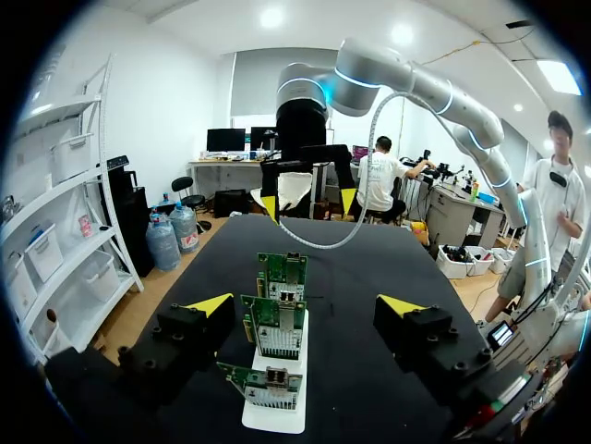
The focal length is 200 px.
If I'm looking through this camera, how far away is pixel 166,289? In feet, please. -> 3.9
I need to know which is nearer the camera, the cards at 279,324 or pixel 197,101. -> cards at 279,324
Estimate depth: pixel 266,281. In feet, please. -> 0.8
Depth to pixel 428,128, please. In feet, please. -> 7.7
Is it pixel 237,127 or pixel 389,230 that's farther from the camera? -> pixel 237,127
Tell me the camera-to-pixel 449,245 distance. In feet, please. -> 5.4
